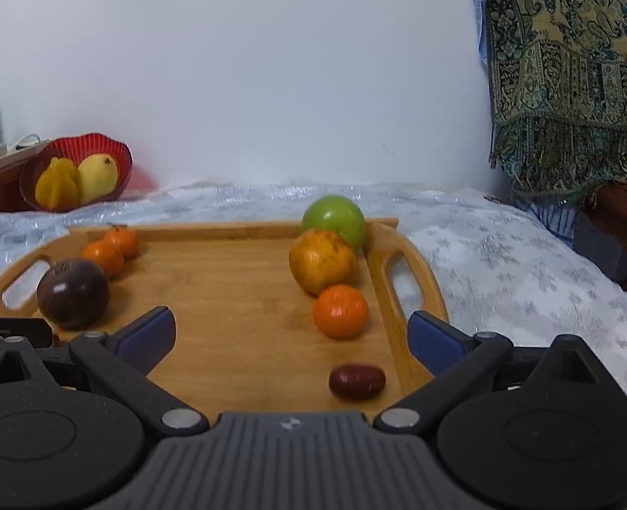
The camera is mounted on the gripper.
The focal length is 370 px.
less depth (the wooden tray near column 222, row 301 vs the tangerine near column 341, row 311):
the tangerine
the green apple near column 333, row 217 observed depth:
12.4 inches
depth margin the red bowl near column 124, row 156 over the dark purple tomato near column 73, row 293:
14.1 inches
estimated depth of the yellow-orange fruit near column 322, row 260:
10.6 inches
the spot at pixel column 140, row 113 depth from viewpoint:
25.4 inches
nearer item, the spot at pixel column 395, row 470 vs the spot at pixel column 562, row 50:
the spot at pixel column 395, row 470
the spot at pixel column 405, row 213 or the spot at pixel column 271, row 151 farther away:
the spot at pixel column 271, row 151
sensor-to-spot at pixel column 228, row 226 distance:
15.0 inches
